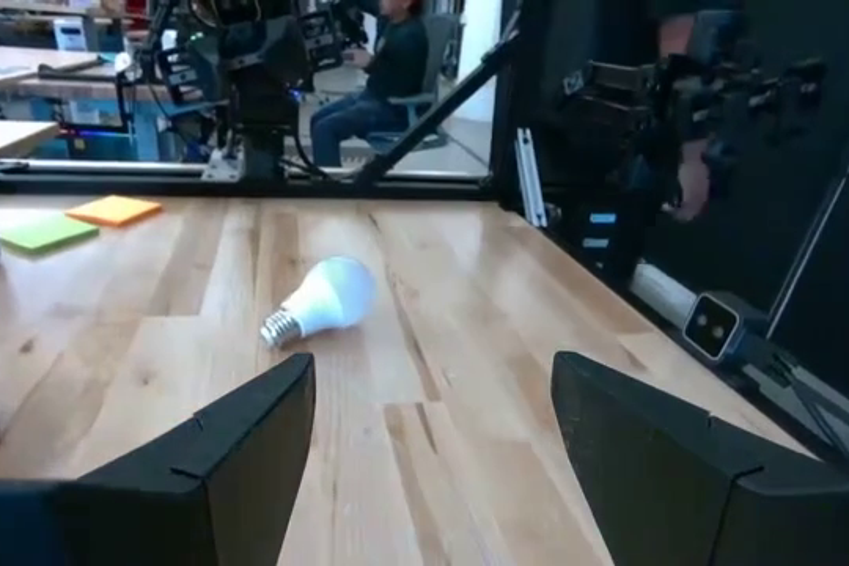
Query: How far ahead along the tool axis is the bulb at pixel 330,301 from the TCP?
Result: 10.3 in.
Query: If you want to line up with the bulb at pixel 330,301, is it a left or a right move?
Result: Left.
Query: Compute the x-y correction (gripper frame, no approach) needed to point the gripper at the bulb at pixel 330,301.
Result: Left 2.3 in, then down 3.4 in.
